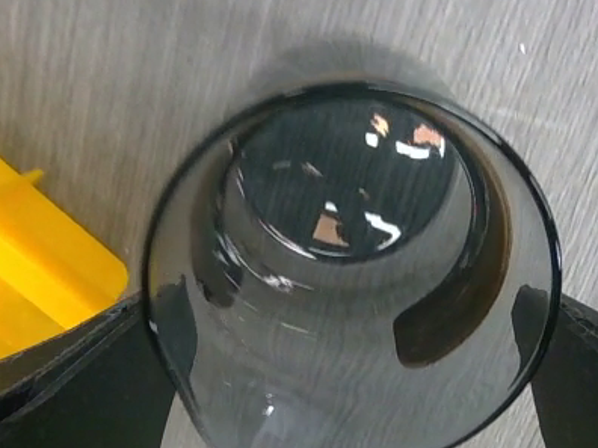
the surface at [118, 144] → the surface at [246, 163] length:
4.8 cm
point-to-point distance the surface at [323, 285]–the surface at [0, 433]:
15.3 cm
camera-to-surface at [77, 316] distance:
18.0 cm
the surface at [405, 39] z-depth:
21.0 cm
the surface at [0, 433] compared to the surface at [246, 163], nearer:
the surface at [0, 433]
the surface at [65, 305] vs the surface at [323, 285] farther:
the surface at [323, 285]
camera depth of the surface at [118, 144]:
22.8 cm
